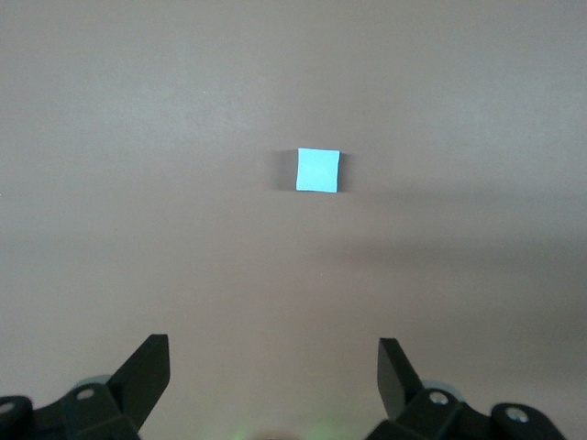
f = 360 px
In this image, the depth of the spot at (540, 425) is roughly 0.093 m.
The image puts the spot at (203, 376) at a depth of 0.649 m.
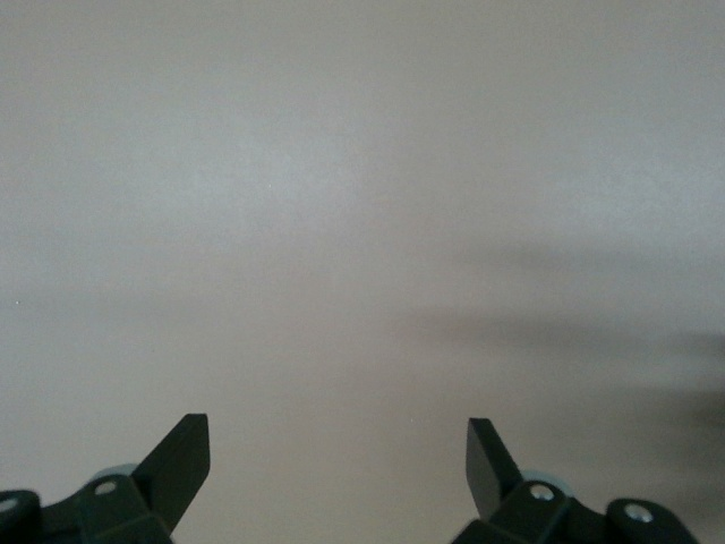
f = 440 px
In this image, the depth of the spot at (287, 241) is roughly 0.551 m.
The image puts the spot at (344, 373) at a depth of 0.570 m.
